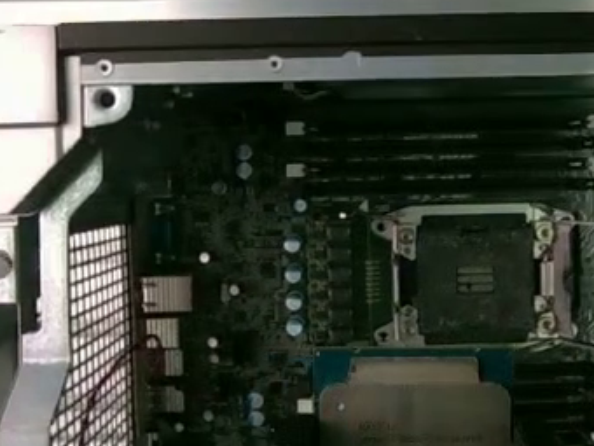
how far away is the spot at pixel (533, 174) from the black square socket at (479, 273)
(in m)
~0.057 metres
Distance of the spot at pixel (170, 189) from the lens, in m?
~0.350 metres
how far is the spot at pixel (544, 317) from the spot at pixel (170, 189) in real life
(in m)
~0.196 metres
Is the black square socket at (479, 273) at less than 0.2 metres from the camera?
No
